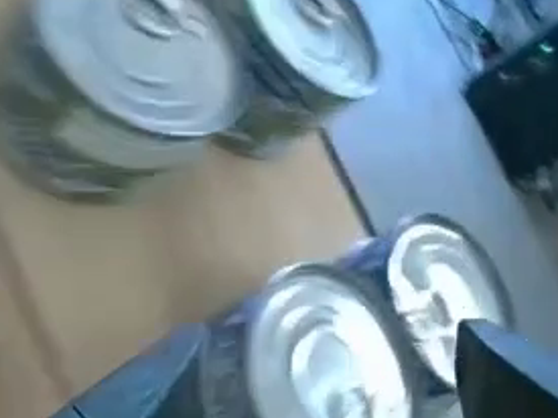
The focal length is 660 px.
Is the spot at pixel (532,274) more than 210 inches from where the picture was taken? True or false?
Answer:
False.
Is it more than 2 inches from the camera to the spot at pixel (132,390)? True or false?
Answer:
True.
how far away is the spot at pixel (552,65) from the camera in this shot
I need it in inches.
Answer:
~107.0 inches.
